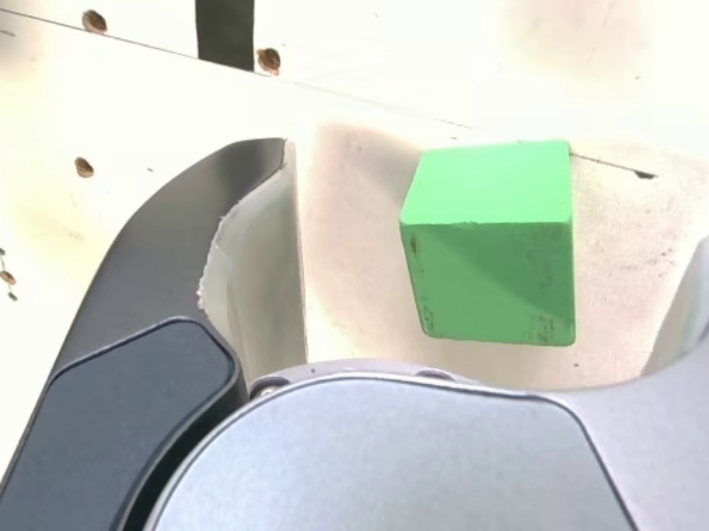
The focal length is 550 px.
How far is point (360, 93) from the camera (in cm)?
16.5
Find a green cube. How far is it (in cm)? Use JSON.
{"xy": [485, 215], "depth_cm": 13.0}
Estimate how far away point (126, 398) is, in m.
0.065
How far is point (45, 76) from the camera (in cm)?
20.9
